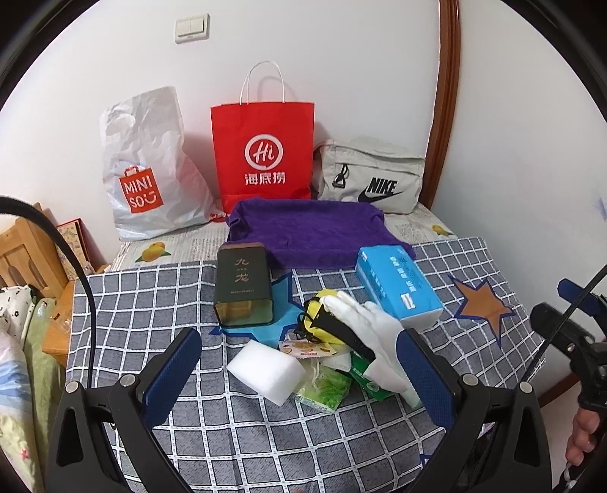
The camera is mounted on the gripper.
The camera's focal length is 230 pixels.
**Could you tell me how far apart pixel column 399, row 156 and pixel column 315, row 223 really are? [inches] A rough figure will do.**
12

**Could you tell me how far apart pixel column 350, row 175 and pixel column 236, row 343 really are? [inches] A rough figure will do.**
18

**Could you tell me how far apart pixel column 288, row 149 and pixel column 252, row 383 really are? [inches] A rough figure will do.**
18

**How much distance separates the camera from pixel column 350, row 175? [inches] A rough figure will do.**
22

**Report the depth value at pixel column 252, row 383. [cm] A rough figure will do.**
23

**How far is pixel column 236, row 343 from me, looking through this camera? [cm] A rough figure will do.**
31

